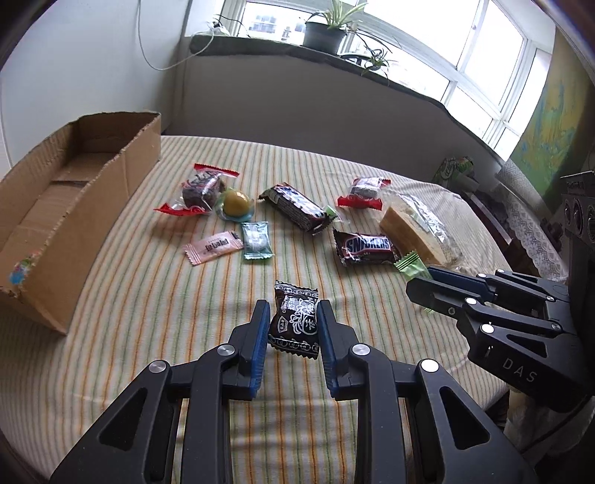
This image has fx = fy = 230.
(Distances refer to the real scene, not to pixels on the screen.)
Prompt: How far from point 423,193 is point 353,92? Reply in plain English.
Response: Measured point to point, point 353,92 and point 423,193 are 0.439m apart.

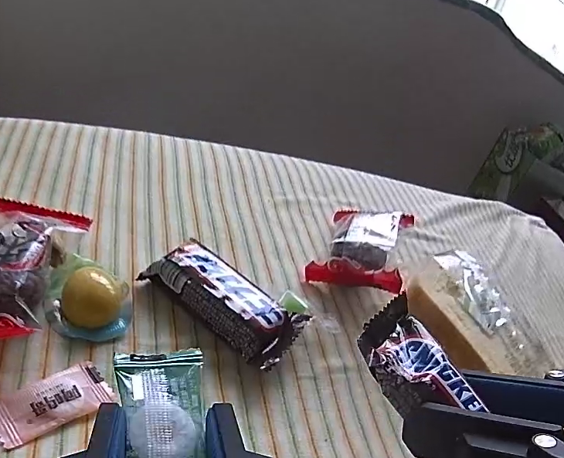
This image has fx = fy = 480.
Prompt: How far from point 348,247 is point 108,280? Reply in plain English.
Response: Measured point to point, point 108,280 and point 348,247 are 0.126m apart.

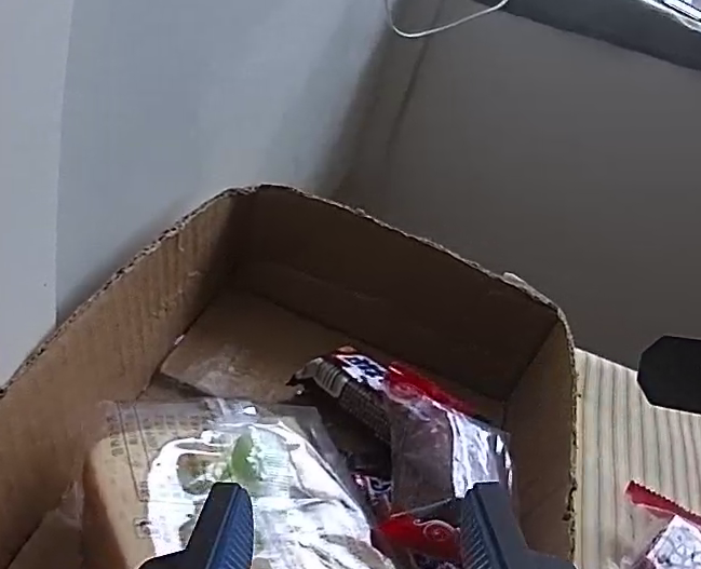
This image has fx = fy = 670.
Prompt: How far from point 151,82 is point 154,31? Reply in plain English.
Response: Measured point to point, point 154,31 and point 151,82 are 0.020m apart.

